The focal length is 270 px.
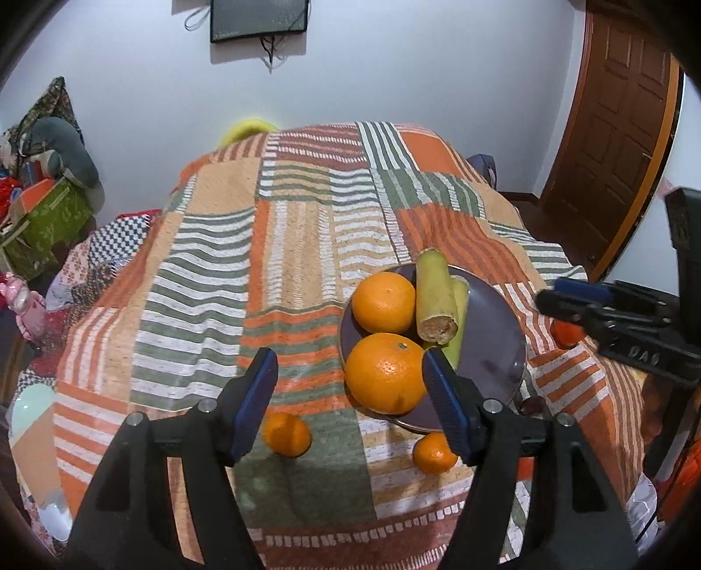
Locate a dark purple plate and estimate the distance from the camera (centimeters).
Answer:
(495,359), 23.8 centimeters

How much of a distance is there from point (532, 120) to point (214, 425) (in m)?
2.139

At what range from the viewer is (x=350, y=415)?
0.663 feet

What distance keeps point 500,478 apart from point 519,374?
0.714 ft

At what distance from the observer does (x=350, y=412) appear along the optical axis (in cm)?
20.4

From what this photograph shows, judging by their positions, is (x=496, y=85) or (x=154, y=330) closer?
(x=154, y=330)

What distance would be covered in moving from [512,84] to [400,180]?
1.500m

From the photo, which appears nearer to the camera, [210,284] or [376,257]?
[210,284]

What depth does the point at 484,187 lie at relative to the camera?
518 millimetres

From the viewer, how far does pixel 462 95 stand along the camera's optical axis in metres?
1.128

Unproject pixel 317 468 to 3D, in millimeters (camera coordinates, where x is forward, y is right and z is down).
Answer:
(173, -27, 145)

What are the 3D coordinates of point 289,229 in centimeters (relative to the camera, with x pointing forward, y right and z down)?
(35.6, -8.5, -7.3)

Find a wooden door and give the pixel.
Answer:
[614,131]

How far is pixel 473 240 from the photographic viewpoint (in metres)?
0.389

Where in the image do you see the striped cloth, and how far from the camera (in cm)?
(285, 245), 33.3 cm

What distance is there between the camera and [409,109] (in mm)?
1152

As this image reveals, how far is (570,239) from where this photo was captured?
1.548 metres

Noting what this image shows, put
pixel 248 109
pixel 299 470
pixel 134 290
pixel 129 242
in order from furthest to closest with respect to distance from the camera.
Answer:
pixel 248 109, pixel 129 242, pixel 134 290, pixel 299 470

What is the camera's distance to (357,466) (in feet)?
0.570

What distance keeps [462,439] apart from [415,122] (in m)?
1.487
